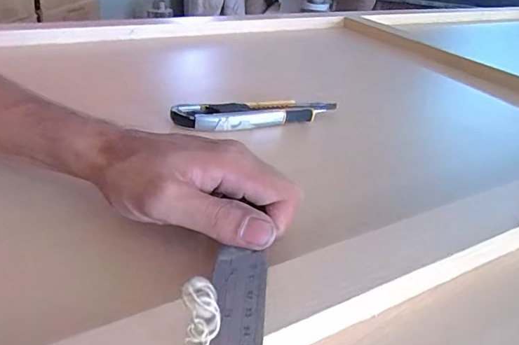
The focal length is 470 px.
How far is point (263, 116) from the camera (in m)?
0.439
